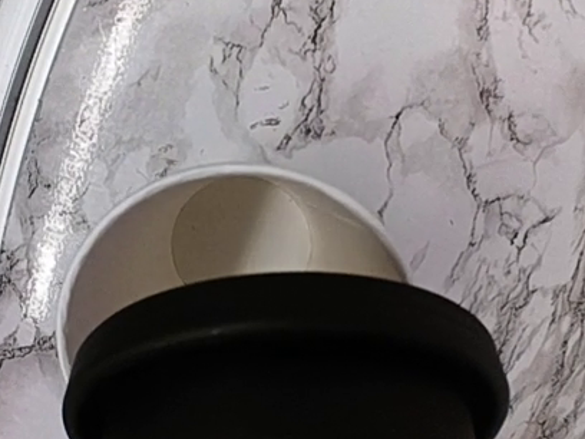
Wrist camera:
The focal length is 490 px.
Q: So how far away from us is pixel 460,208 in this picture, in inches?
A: 8.9
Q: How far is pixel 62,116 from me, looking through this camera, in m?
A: 0.200
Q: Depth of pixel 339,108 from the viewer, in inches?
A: 8.3
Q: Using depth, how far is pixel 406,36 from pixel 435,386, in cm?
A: 17.6
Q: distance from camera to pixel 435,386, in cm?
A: 7.2
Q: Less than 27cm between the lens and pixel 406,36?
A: Yes.
